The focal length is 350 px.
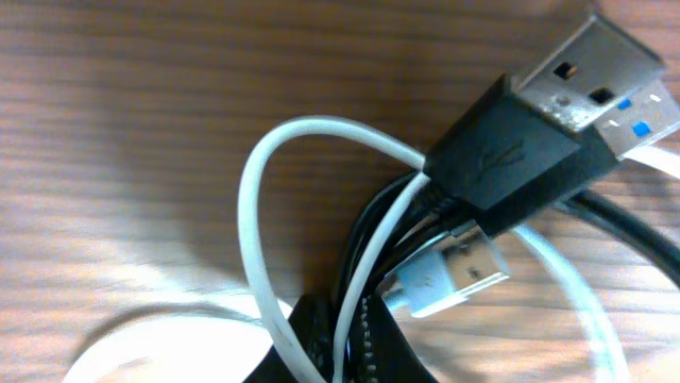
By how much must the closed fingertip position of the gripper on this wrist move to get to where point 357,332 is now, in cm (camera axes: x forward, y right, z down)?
(-1.0, 0.5, 0.1)

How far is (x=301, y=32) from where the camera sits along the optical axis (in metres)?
0.070

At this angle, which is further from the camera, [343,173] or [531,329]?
[531,329]

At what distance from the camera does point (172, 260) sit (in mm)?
88

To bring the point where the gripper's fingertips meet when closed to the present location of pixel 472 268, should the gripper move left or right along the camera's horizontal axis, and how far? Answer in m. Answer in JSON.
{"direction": "right", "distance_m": 0.032}

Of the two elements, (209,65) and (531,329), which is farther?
(531,329)

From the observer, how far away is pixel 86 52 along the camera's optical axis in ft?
0.223

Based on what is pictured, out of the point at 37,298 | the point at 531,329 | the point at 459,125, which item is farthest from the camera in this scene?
the point at 531,329

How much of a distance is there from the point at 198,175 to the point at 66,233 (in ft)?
0.118

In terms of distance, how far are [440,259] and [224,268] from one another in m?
0.055

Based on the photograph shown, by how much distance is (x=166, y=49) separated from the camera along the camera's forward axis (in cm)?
6.9

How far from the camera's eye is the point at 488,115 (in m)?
0.061

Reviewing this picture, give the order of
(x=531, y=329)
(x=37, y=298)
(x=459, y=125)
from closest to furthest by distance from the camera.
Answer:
(x=459, y=125)
(x=37, y=298)
(x=531, y=329)

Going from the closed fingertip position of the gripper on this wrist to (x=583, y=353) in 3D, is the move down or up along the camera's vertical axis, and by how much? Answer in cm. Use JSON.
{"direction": "down", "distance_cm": 2.1}

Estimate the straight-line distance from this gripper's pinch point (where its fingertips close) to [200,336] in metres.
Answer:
0.041

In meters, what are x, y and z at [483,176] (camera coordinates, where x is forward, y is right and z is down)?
(0.067, 0.028, -0.003)

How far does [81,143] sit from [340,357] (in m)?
0.077

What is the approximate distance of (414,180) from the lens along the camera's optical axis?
3.10 inches

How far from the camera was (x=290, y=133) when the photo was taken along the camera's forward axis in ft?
0.254

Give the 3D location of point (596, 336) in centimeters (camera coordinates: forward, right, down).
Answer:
(11.4, 8.5, 4.8)

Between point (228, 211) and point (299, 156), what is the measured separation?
22mm

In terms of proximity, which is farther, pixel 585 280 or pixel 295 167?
pixel 585 280

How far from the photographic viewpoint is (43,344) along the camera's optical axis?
94 millimetres

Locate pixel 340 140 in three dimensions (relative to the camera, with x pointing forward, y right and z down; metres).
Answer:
(0.080, 0.000, -0.012)

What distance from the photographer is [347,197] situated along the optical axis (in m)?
0.085

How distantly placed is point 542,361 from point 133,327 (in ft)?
0.425

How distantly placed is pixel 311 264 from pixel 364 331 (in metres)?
0.024
